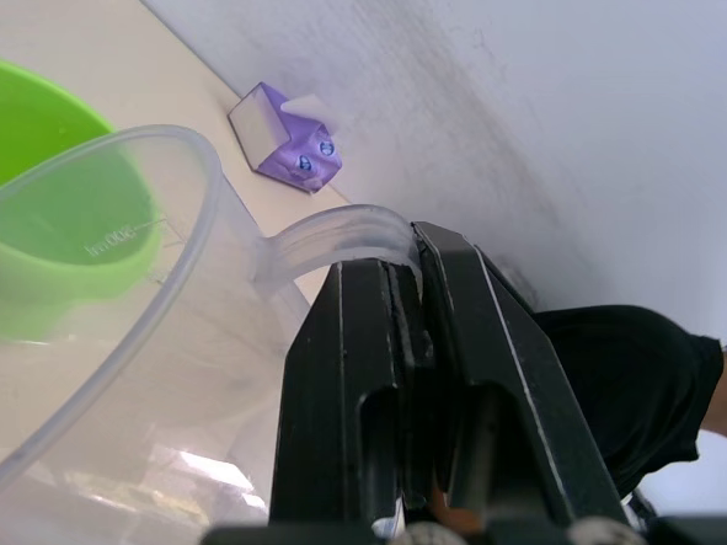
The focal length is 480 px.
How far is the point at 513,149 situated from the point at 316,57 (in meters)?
0.346

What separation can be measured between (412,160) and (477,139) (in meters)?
0.112

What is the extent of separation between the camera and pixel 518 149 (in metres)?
0.786

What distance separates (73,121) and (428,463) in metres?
0.246

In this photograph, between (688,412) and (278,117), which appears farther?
(688,412)

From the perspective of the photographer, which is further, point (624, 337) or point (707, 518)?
point (624, 337)

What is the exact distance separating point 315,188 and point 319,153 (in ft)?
0.240

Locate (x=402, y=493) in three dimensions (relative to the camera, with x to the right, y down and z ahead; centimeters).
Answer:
(0.5, 3.1, 6.7)

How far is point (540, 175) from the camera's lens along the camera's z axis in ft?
2.655

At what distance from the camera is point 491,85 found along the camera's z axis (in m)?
0.712

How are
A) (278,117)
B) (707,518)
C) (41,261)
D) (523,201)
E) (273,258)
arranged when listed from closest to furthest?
(707,518), (273,258), (41,261), (278,117), (523,201)

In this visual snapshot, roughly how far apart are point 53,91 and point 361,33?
0.544 metres

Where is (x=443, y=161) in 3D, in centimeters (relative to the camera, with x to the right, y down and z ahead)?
(13.7, -19.0, 82.7)

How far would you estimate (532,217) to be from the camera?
0.870m

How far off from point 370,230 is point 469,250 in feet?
0.058

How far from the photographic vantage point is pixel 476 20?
64.3 centimetres

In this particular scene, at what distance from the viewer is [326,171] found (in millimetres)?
687

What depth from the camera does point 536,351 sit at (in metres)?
0.063

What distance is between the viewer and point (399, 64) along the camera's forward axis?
0.713 meters

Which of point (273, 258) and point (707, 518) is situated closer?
point (707, 518)

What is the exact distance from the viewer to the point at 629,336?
0.870 metres

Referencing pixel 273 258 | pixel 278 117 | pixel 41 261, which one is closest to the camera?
pixel 273 258

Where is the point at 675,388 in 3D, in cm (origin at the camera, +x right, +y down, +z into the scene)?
(55.7, 20.6, 86.1)
